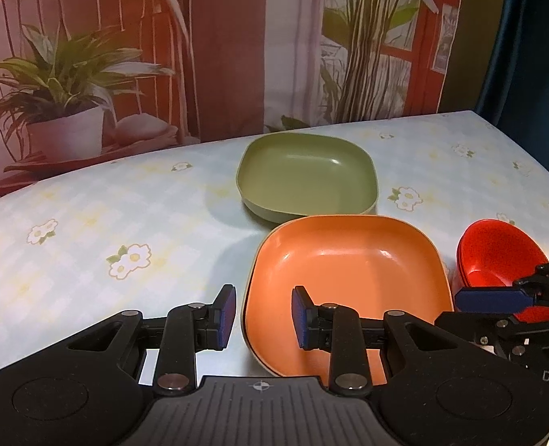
range to point column 346, row 347	8 cm
the square green plastic plate at pixel column 306, row 176 to the square orange plastic plate at pixel column 345, row 271 straight line	13 cm
closer one (the square orange plastic plate at pixel column 345, row 271, the square green plastic plate at pixel column 306, row 176)	the square orange plastic plate
direct distance point column 352, row 381–point column 344, row 110	51 cm
depth at point column 401, row 100	50 cm
point column 344, row 110 camera depth	50 cm
